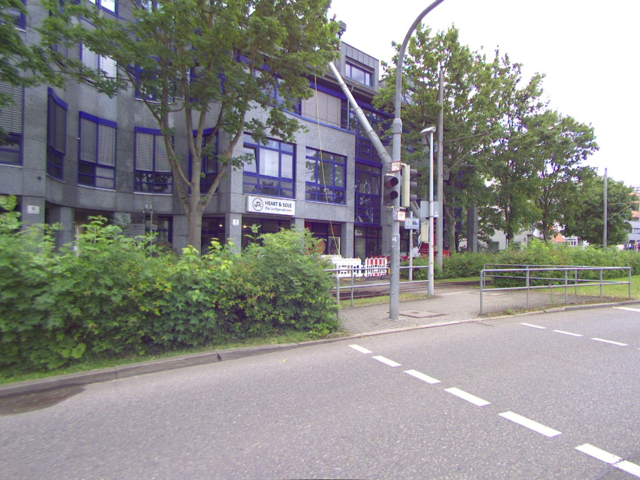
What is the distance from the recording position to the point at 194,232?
12.7 m

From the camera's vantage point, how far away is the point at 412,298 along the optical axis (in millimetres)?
11602

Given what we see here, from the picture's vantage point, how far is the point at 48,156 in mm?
15035

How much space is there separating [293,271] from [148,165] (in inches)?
591

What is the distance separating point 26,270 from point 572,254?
20.0 m

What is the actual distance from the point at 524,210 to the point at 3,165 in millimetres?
30301

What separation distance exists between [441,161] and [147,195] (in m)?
15.8

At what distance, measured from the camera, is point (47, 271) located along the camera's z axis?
430cm

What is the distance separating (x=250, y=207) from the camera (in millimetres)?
18476

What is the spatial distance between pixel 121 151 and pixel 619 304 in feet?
65.8

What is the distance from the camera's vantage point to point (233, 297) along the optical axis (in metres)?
5.96

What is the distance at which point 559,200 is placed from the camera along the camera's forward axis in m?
34.1

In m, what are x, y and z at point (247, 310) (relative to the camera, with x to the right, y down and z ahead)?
(-1.11, 1.03, 6.02)

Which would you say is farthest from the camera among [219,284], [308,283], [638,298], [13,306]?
[638,298]

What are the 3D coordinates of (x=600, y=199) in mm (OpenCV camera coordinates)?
(31561, -4434, 43813)

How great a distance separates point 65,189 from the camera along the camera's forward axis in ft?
53.2

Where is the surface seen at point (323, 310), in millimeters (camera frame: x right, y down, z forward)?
(56, 1145, 6654)

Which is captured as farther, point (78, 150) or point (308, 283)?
point (78, 150)

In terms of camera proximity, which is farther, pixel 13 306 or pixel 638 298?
pixel 638 298

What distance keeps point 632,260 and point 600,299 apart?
61.0 ft

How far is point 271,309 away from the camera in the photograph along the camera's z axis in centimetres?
637

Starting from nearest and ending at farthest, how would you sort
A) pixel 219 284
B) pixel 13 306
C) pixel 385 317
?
pixel 13 306 < pixel 219 284 < pixel 385 317

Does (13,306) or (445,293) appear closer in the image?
(13,306)
